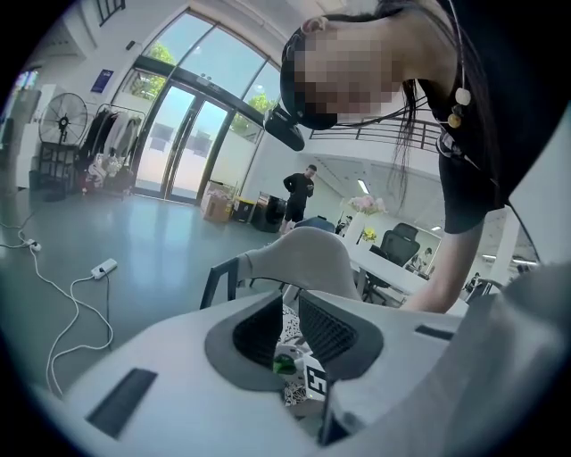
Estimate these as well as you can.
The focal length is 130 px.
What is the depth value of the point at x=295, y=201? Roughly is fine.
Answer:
The point at x=295, y=201 sits about 9ft away.
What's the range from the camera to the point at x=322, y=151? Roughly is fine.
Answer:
Close to 10ft.
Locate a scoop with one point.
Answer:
I can't answer that: there isn't a scoop in the photo.
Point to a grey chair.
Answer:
x=299, y=260
